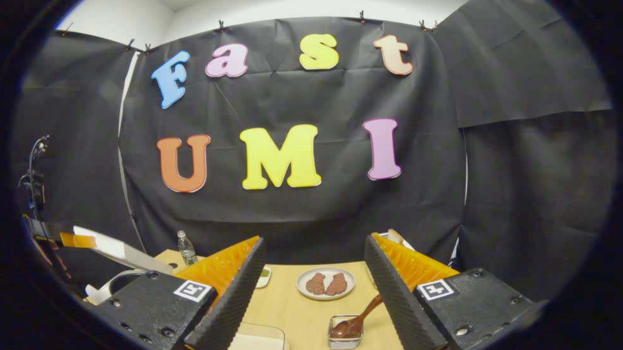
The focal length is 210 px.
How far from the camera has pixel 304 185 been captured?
3.028ft

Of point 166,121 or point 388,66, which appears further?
point 388,66

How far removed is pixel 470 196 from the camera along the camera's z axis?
84.2 centimetres

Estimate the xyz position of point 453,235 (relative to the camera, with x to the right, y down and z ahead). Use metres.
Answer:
(0.787, 0.402, 0.901)

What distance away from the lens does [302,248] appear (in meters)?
0.928

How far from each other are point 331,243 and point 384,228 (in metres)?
0.270

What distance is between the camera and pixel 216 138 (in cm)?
87.9

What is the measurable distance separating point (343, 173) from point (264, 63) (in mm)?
749

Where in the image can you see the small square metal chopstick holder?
(344,334)

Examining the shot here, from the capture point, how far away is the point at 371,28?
0.922 meters

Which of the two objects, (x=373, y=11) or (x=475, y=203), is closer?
(x=475, y=203)

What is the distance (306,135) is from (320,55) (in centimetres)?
51.1

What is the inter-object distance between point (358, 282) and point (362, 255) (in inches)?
12.80

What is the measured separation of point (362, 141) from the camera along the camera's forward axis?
3.023 feet

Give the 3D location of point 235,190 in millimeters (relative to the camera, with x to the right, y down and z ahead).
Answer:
(-348, 87, 901)

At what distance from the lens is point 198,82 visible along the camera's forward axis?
839mm

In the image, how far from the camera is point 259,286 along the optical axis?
2.014 feet

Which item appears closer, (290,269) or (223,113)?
(290,269)

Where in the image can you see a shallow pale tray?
[259,347]
